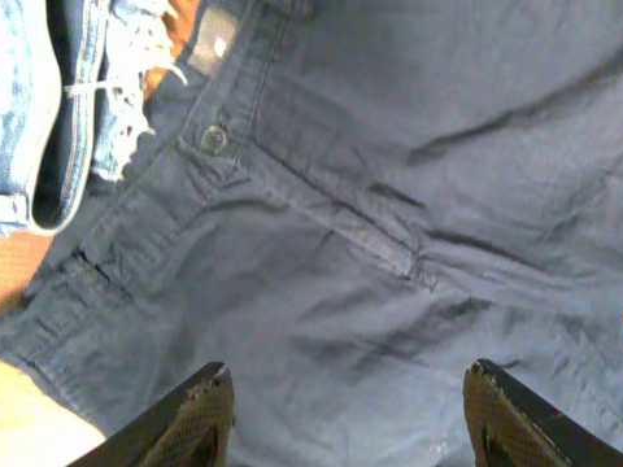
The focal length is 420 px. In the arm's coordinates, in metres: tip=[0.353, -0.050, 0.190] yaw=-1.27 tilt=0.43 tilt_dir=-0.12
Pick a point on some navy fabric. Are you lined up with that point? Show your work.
Navy fabric: pixel (471, 183)
Where the gripper would land: (296, 262)
Error right in the image ≈ 0.126 m
Error up in the image ≈ 0.055 m
Image right, in the arm's axes = (cos(yaw), sin(yaw)) = (cos(-1.27), sin(-1.27)) = (0.296, -0.955)
Image up, in the arm's axes = (-sin(yaw), cos(yaw)) = (0.955, 0.296)
Move = error right * image right + error up * image up = 0.126 * (0.296, -0.955) + 0.055 * (0.955, 0.296) = (0.090, -0.104) m
Target = tip + move = (0.353, -0.050) + (0.090, -0.104) = (0.443, -0.154) m
Distance to move = sqrt(0.090^2 + (-0.104)^2) = 0.138 m
Lined up (within 0.02 m)? 0.138 >= 0.02, so no
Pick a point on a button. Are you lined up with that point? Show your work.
Button: pixel (214, 138)
Where the gripper would land: (296, 262)
Error right in the image ≈ -0.053 m
Error up in the image ≈ 0.082 m
Image right, in the arm's axes = (cos(yaw), sin(yaw)) = (cos(-1.27), sin(-1.27)) = (0.296, -0.955)
Image up, in the arm's axes = (-sin(yaw), cos(yaw)) = (0.955, 0.296)
Move = error right * image right + error up * image up = -0.053 * (0.296, -0.955) + 0.082 * (0.955, 0.296) = (0.063, 0.075) m
Target = tip + move = (0.353, -0.050) + (0.063, 0.075) = (0.416, 0.025) m
Distance to move = sqrt(0.063^2 + 0.075^2) = 0.098 m
Lined up (within 0.02 m)? 0.098 >= 0.02, so no
